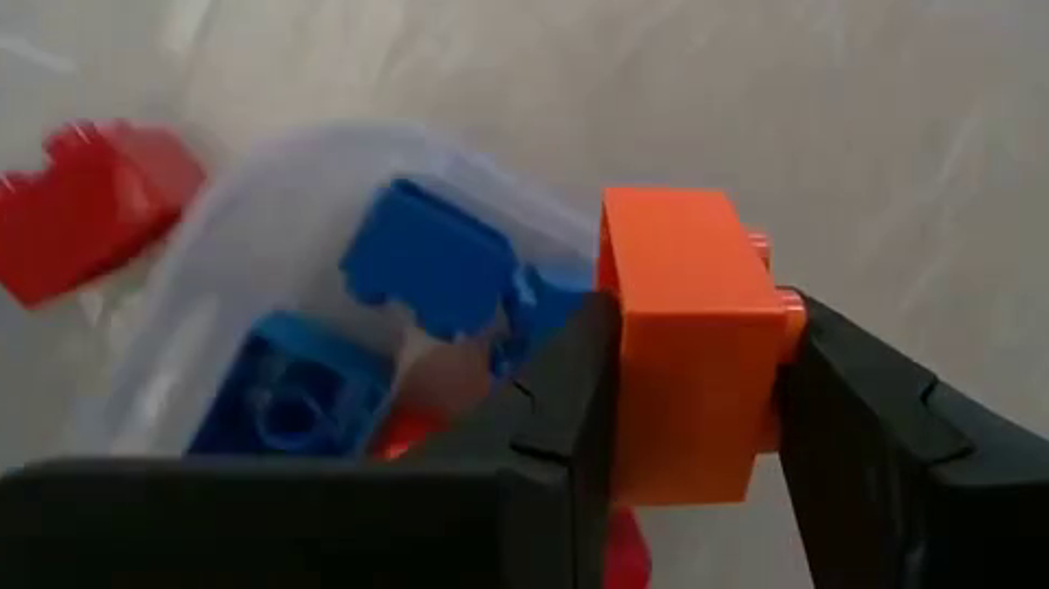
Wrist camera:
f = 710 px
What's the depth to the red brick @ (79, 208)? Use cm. The distance between the lens and the red brick @ (79, 208) is 13.0 cm.
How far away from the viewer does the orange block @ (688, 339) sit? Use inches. Along the camera's viewing axis, the orange block @ (688, 339) is 3.1 in out.
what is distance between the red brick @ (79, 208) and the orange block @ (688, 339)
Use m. The orange block @ (688, 339) lies at a distance from the red brick @ (79, 208) of about 0.120 m.
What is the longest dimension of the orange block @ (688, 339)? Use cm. Judging from the image, the orange block @ (688, 339) is about 4.2 cm long.
